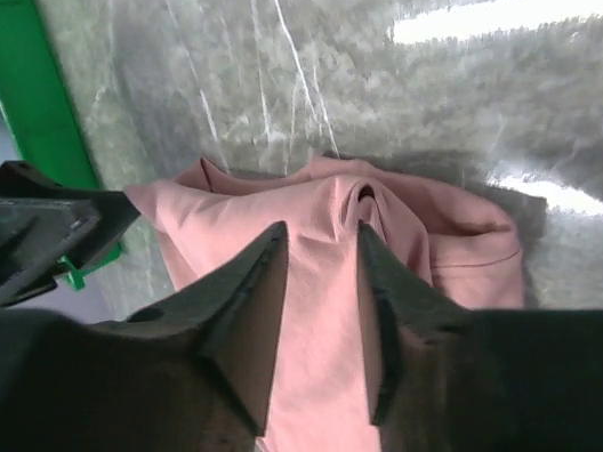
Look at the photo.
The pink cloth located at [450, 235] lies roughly 5.6cm from the fingertips.
